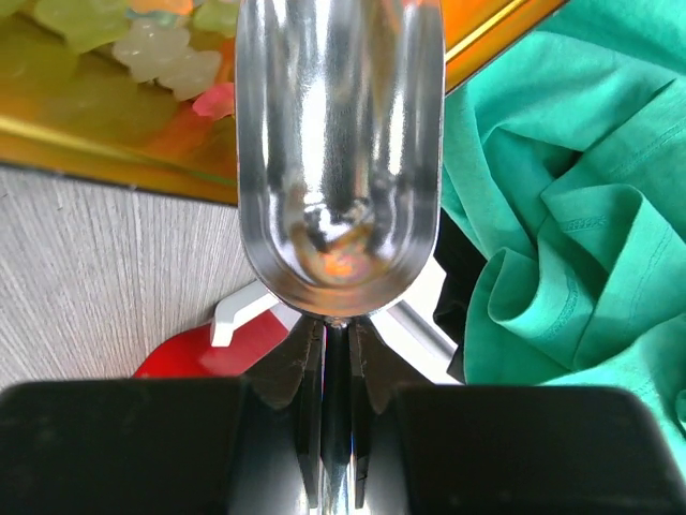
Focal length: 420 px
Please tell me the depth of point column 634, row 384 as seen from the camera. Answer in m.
0.175
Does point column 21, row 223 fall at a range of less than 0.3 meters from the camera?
yes
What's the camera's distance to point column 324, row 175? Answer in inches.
4.6
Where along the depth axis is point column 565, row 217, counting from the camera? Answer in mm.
216
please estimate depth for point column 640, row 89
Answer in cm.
22.3
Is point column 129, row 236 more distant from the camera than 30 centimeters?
no
